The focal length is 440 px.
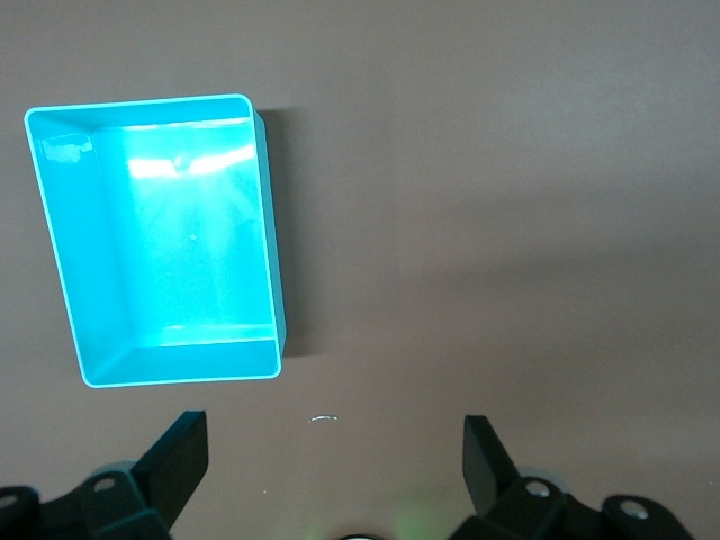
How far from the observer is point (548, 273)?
0.602m

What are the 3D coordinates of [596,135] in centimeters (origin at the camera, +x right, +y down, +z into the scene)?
(30.2, -18.0, 56.1)

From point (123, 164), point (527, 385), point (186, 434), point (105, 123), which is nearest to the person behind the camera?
point (186, 434)

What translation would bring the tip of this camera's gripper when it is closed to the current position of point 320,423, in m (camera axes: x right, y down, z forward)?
(-0.055, 0.160, 0.485)

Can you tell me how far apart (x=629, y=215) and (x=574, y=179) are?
0.094 meters

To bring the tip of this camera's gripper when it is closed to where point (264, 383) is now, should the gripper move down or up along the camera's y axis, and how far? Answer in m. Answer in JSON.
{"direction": "down", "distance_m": 0.095}

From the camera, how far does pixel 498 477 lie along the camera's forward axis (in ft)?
0.375

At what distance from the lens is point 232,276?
0.597 meters

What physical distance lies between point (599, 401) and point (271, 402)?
0.488 metres

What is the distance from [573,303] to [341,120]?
0.404 metres

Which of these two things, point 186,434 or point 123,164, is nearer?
point 186,434

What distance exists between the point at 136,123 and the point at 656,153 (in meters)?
0.668

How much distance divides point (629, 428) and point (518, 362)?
211mm

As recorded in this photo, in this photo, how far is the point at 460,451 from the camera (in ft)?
2.178

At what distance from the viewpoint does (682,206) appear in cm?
58.3

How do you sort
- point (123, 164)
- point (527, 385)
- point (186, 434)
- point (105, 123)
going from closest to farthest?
point (186, 434) < point (105, 123) < point (123, 164) < point (527, 385)

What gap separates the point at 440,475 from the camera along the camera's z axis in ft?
2.209

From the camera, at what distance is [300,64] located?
537 mm

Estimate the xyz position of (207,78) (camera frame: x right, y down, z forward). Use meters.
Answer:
(-0.194, -0.245, 0.539)

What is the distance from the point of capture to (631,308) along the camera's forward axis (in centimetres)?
61.5

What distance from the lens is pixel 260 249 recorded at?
58.9 cm

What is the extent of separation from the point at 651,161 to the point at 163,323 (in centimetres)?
69.7

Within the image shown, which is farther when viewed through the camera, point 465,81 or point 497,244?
point 497,244

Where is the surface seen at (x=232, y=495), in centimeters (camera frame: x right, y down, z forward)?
(-20.5, 34.5, 67.7)

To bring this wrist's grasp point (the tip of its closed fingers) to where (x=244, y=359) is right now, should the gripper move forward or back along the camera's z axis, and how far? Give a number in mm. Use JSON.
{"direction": "forward", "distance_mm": 403}

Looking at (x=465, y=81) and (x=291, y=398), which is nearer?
(x=465, y=81)

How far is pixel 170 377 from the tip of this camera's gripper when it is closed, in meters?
0.437
